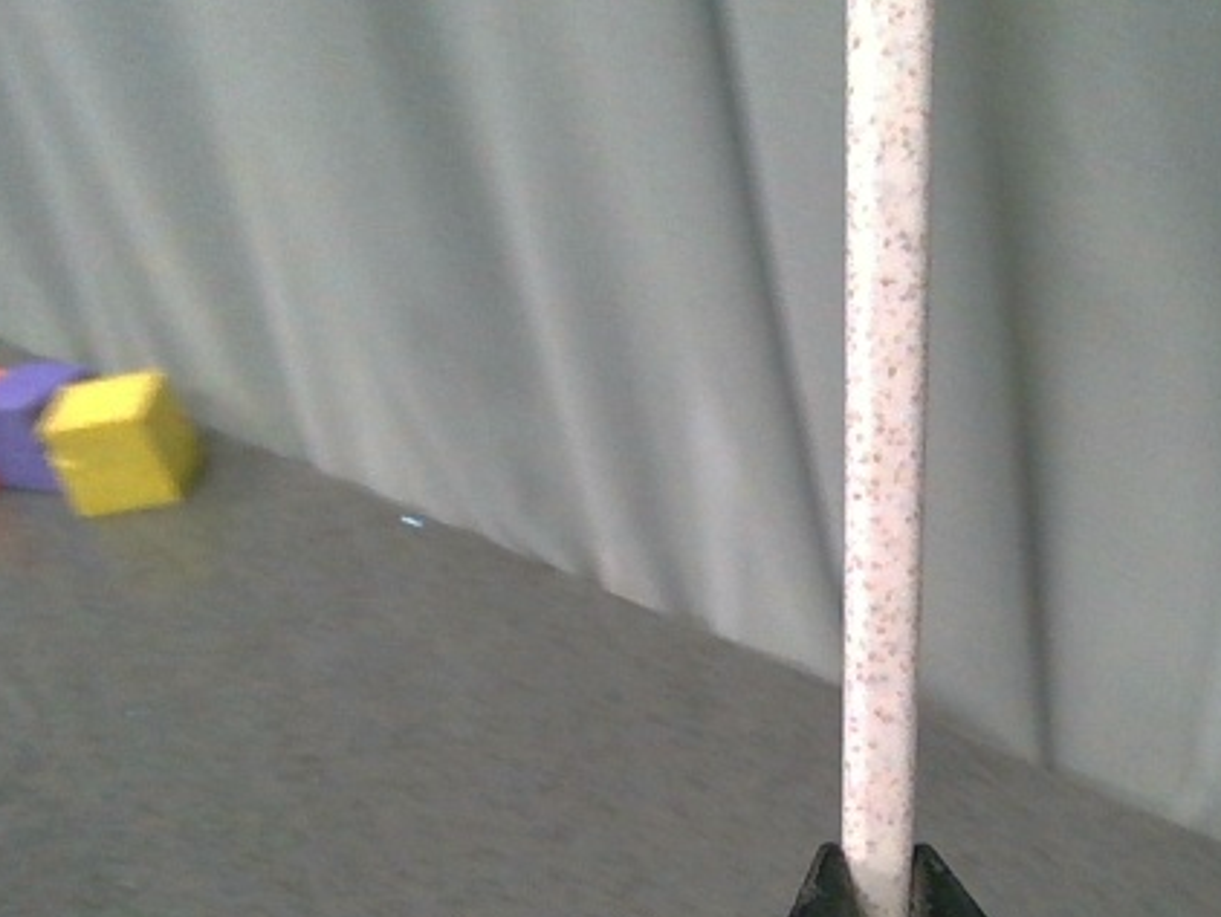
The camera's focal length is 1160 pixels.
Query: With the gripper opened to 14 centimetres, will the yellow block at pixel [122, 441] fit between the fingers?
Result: yes
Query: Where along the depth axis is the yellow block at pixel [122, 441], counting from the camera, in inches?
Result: 26.3 inches
